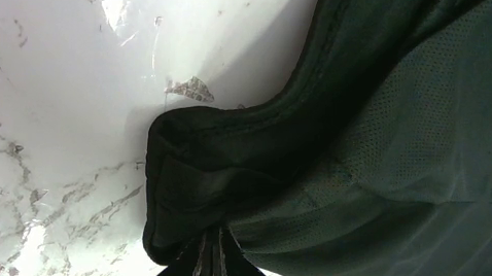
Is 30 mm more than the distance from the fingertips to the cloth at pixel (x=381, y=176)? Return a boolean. false
